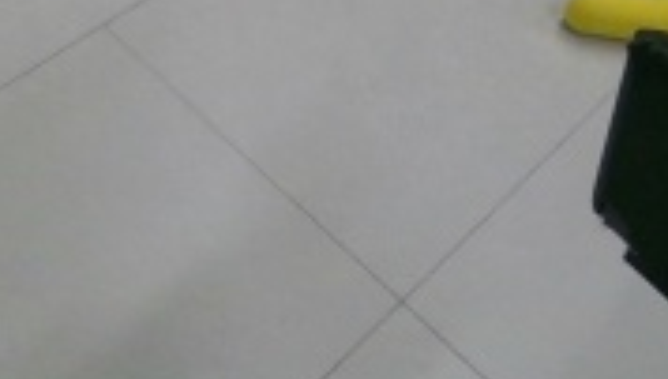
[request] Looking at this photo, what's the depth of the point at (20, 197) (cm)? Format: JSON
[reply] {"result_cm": 15.9}
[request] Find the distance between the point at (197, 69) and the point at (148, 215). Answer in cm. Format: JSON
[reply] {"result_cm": 4.0}
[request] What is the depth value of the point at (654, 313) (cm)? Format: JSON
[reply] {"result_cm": 17.7}
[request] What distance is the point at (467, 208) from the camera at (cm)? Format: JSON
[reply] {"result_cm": 18.0}
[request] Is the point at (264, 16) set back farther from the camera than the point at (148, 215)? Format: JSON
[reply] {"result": true}
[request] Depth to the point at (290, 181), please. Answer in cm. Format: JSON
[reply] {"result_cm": 17.4}
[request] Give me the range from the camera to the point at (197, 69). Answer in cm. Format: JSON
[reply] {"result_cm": 18.5}
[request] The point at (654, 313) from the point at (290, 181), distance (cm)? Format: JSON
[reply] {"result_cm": 7.6}
